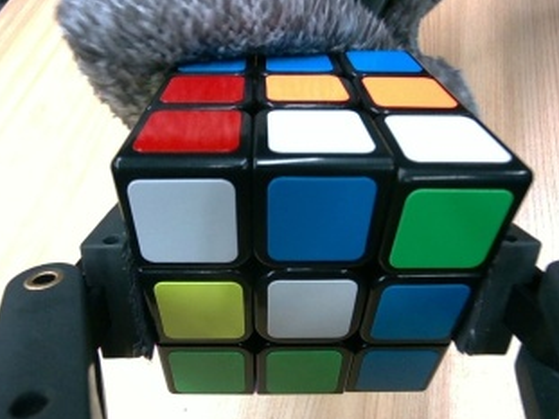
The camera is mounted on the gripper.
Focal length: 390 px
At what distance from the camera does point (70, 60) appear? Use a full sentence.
The range from the camera to point (70, 60) is 0.367 metres.
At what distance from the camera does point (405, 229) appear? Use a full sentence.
The range from the camera to point (405, 229) is 0.067 metres.
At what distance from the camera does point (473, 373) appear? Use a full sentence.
The range from the camera to point (473, 373) is 0.163 metres.
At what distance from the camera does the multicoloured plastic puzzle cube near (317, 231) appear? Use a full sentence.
The range from the camera to the multicoloured plastic puzzle cube near (317, 231) is 0.068 metres.
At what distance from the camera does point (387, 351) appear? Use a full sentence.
The range from the camera to point (387, 351) is 0.086 metres.
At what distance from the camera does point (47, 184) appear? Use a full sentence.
The range from the camera to point (47, 184) is 0.287 metres.
